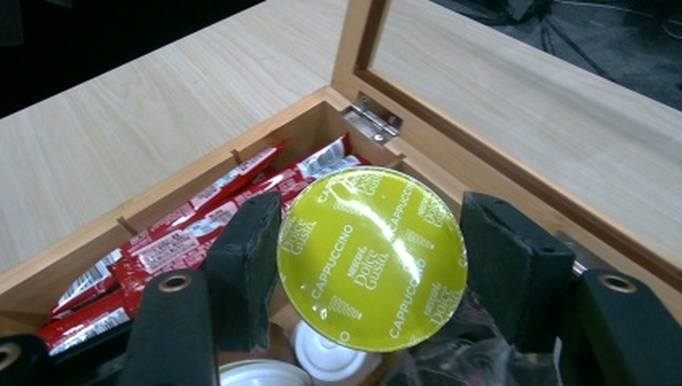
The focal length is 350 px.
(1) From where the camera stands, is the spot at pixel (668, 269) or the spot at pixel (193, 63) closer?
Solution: The spot at pixel (668, 269)
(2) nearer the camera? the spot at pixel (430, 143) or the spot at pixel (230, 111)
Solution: The spot at pixel (430, 143)
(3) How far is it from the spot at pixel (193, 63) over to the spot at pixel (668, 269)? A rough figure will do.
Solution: About 0.42 m
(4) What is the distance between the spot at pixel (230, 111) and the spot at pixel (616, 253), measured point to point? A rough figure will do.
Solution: About 0.31 m
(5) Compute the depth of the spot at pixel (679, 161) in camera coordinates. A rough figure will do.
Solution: About 0.28 m
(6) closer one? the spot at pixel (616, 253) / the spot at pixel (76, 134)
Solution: The spot at pixel (616, 253)
